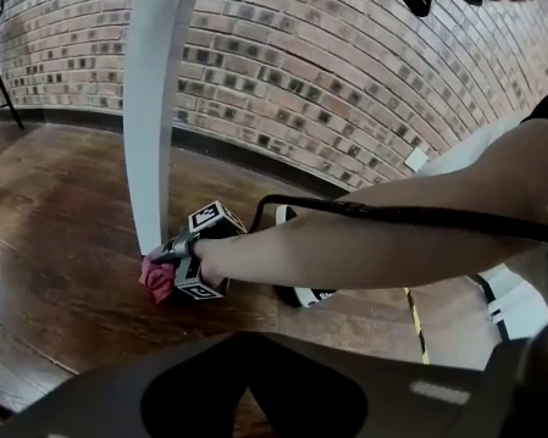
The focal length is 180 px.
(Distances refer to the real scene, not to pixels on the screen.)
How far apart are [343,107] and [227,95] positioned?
1.403 ft

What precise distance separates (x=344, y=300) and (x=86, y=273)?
0.692 metres

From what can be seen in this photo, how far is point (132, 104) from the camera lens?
0.160 meters

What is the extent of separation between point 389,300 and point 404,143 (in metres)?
0.640

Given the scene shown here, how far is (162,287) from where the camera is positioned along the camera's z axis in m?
0.300

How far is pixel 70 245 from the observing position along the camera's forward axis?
28.2cm

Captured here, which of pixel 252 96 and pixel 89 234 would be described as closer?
pixel 89 234

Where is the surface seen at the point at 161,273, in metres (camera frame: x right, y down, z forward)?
(-0.213, 0.103, 0.301)

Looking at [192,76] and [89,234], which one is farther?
[192,76]

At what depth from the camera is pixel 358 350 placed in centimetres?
42.4

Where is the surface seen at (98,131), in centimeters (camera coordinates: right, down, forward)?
(-80.7, -45.6, 61.5)

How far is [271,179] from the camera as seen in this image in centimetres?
83.1

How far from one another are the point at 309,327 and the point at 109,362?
446mm

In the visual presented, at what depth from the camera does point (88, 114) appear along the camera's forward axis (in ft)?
1.861

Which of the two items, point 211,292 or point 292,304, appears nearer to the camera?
point 211,292

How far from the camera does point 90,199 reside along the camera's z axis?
38.8 cm

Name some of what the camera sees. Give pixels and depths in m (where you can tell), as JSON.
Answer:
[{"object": "brick wall", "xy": [337, 46]}, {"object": "white table leg", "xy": [159, 96], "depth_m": 0.163}, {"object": "dark wooden floor", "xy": [32, 278]}]

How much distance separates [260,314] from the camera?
393 mm
